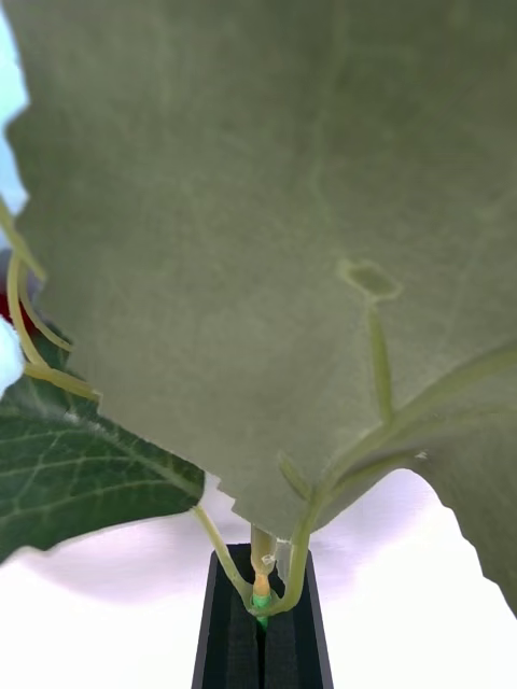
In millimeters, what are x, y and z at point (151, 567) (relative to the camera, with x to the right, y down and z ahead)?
(-29, 64, 120)

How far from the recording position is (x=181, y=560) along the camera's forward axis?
4.66 inches

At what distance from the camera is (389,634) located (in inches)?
4.33

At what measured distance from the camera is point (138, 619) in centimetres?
12.1

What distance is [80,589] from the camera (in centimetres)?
12.5

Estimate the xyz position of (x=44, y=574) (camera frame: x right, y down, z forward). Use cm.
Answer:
(-6.3, 6.9, 12.6)

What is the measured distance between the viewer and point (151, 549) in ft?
0.390

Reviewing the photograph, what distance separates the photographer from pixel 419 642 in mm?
109

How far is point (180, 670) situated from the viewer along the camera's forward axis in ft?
0.394

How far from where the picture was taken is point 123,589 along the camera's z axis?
12.2 centimetres

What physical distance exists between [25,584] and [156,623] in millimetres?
43

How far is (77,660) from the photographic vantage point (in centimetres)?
12.6

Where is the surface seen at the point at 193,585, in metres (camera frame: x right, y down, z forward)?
(-0.017, 0.067, 0.118)
